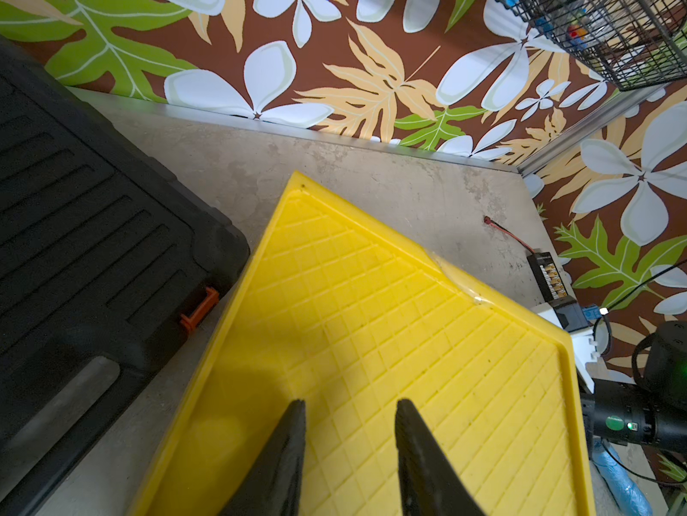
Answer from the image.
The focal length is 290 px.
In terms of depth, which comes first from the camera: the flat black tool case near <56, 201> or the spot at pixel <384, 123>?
flat black tool case near <56, 201>

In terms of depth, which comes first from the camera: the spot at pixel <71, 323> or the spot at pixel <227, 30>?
spot at pixel <71, 323>

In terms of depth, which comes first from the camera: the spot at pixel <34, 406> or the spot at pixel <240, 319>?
spot at pixel <240, 319>

